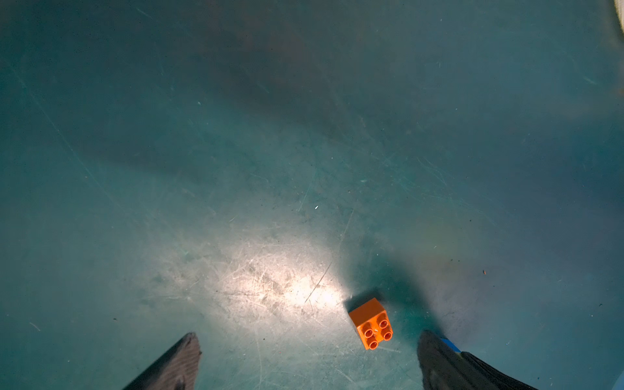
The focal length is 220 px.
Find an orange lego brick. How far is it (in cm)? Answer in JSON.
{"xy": [369, 317], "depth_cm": 20.5}
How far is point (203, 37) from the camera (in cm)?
13.2
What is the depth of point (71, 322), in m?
0.158
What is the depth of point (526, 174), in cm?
22.8
